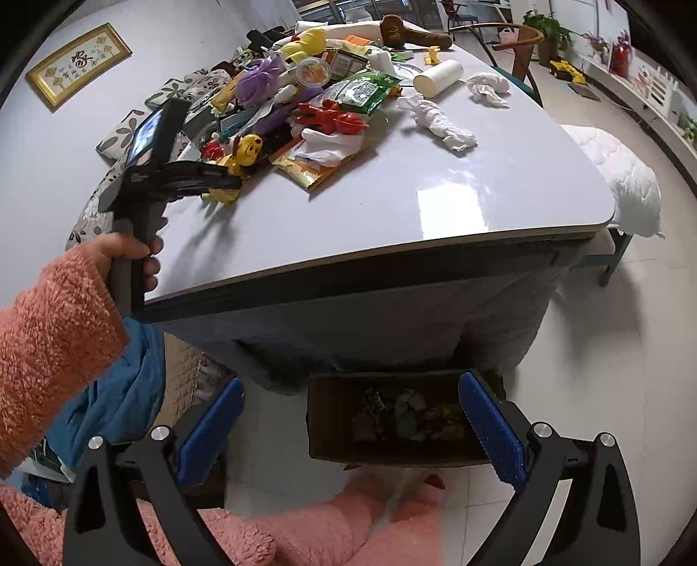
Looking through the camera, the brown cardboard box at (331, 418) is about 0.596 meters away.
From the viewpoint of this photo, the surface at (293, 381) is 0.725 meters away.
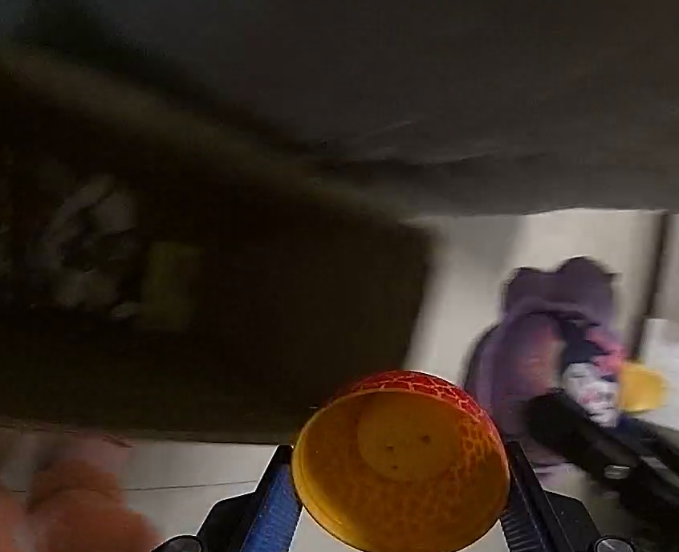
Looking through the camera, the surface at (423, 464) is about 0.129 meters away.
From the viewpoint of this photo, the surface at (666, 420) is 2.018 meters away.
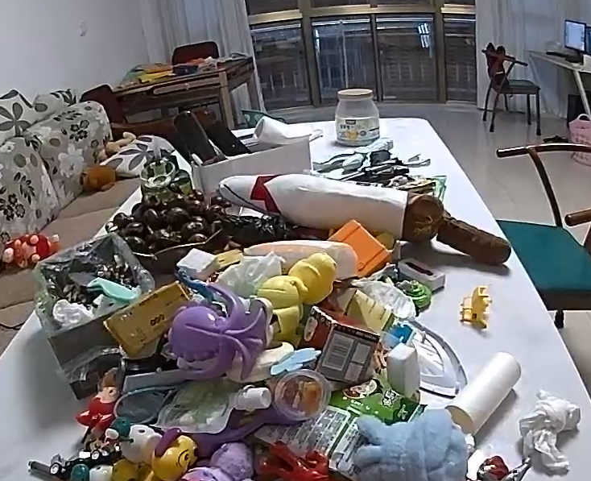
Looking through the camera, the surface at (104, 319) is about 0.519 meters away.
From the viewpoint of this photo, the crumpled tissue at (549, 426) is 0.401 meters away.
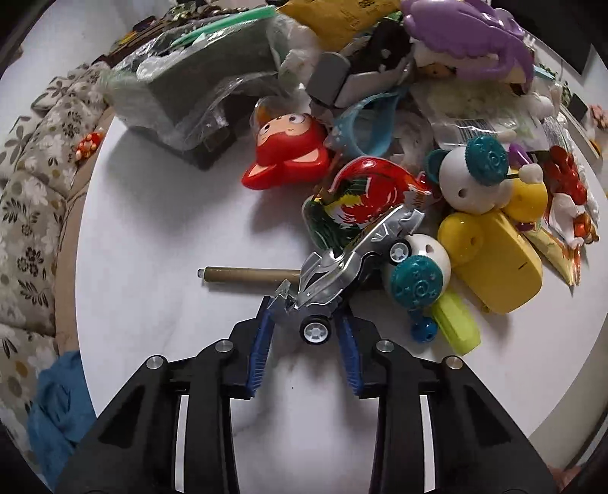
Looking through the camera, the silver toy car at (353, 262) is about 0.098 meters away.
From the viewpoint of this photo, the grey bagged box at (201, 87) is 0.119 meters away.
